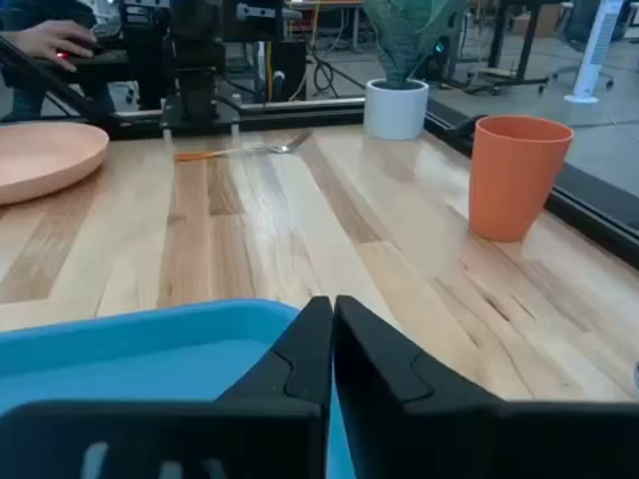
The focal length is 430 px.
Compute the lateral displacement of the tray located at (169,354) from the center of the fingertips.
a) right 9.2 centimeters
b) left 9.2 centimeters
b)
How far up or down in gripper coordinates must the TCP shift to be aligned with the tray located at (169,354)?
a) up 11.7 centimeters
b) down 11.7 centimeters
b)
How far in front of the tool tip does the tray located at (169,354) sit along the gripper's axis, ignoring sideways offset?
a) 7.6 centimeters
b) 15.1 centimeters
b)
